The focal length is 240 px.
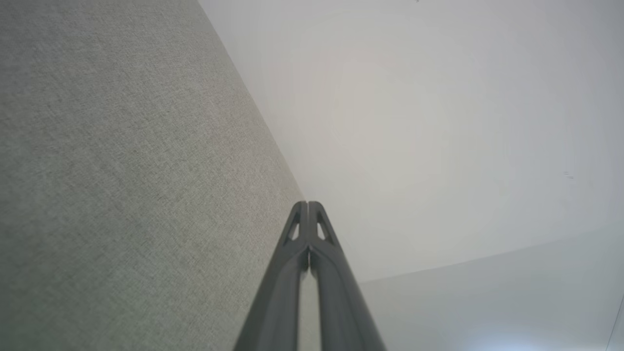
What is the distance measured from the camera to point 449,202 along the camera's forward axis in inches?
25.78

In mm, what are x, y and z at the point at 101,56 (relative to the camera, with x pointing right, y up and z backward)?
(-159, 83, -172)

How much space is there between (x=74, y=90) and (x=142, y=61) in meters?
0.08

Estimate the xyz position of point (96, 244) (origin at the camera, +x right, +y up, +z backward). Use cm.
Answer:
(-12.3, -4.5, -13.0)

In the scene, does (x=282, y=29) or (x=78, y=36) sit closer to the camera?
(x=78, y=36)

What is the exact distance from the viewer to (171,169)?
0.635 ft

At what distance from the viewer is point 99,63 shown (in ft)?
0.55

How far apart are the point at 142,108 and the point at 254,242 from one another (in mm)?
163

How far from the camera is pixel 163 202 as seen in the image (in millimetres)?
177

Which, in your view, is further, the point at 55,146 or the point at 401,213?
the point at 401,213

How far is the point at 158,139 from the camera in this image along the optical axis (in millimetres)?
193

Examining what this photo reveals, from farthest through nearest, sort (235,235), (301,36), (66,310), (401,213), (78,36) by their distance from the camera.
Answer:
(401,213) → (301,36) → (235,235) → (78,36) → (66,310)

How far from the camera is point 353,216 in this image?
739mm

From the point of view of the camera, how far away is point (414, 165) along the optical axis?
2.038 ft

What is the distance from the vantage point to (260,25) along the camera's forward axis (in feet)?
1.71

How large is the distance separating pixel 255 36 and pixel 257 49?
2.6 centimetres

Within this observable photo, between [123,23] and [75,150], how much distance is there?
0.14m

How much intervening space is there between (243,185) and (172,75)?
13.5cm

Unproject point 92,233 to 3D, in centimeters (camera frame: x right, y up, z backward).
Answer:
(-12.6, -3.9, -13.0)

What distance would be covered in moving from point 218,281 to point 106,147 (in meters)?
0.13

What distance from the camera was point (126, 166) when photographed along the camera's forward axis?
0.16 metres

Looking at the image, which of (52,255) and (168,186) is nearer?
(52,255)

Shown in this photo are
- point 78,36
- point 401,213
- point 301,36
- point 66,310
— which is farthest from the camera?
point 401,213
